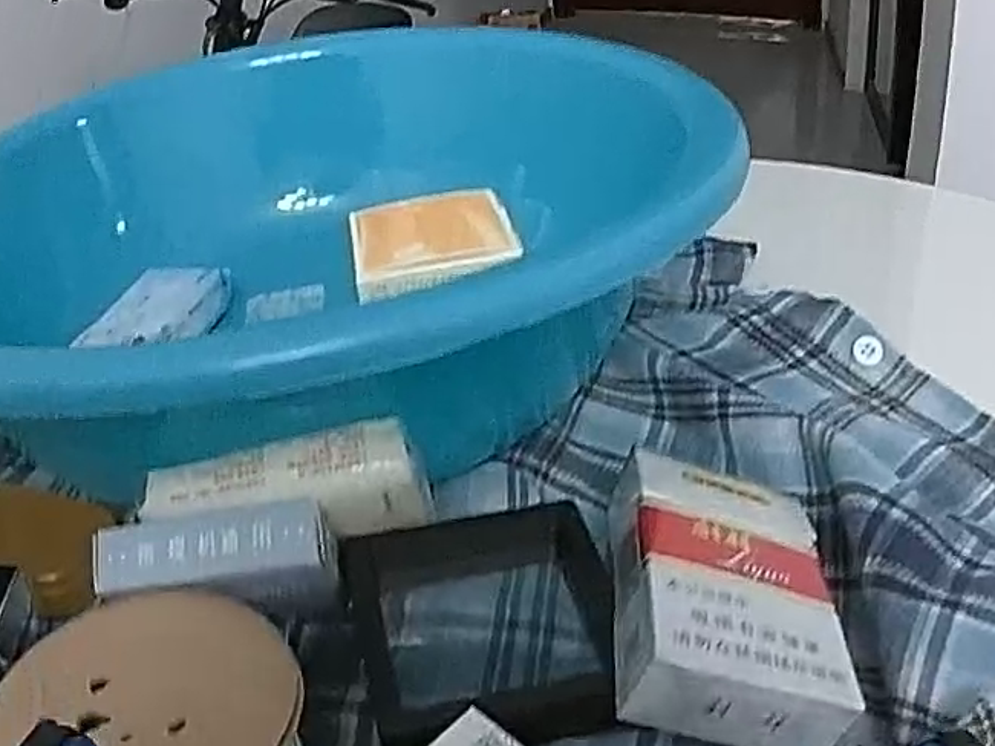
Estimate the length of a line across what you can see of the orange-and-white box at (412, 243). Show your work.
True size ≈ 5.8 cm
Endpoints: (355, 258), (511, 219)
Size in pixels = √((511 − 355)² + (258 − 219)²) = 161 px
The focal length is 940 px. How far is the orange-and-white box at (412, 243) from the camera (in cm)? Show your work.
Depth = focal length × true size ÷ size in pixels = 940 × 5.8 ÷ 161 = 33.9 cm
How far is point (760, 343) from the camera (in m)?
0.37
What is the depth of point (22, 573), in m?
0.26
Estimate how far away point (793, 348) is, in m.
0.37
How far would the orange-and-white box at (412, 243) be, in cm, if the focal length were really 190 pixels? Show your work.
Depth = focal length × true size ÷ size in pixels = 190 × 5.8 ÷ 161 = 6.8 cm
